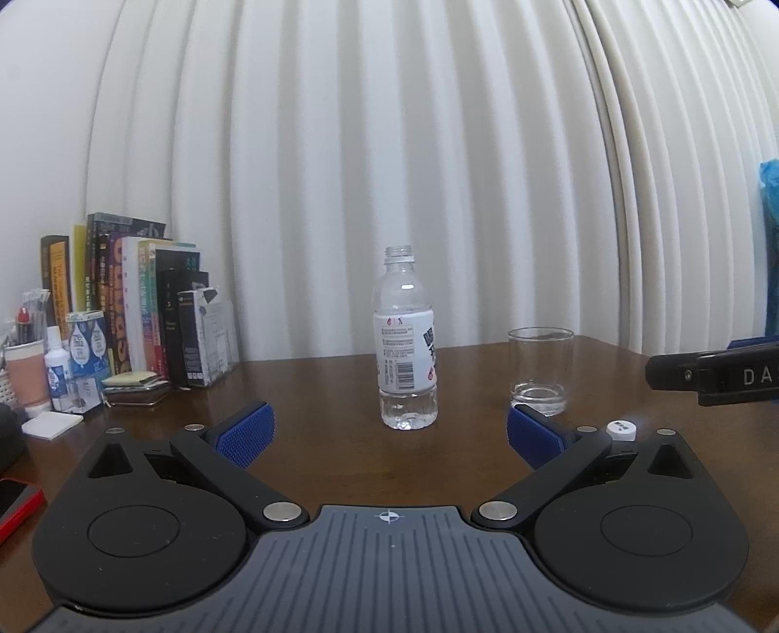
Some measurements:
Input: Where along the depth axis is the bottle located at (404, 337), counting from the camera?
A: 137 millimeters
B: 213 millimeters
C: 332 millimeters
D: 517 millimeters
Output: C: 332 millimeters
Input: How wide is the bottle located at (404, 337), for grasping purposes?
A: 121 millimeters
B: 55 millimeters
C: 267 millimeters
Output: B: 55 millimeters
Input: Report the point-to-point distance between the white cap located at (621, 429) and the bottle located at (404, 337).
A: 221 millimeters
B: 325 millimeters
C: 478 millimeters
Output: A: 221 millimeters
